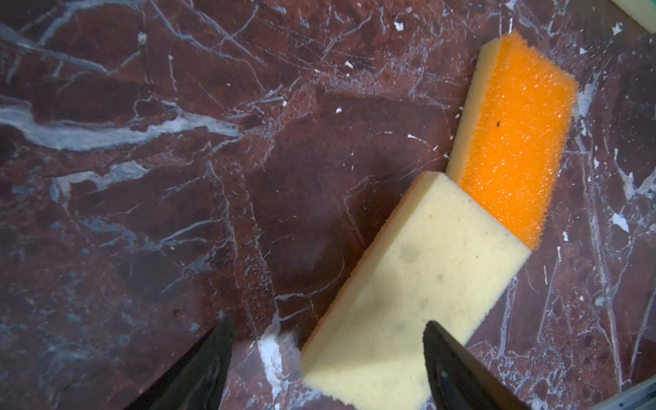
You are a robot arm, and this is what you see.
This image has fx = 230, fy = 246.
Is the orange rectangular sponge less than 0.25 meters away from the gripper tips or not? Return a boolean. true
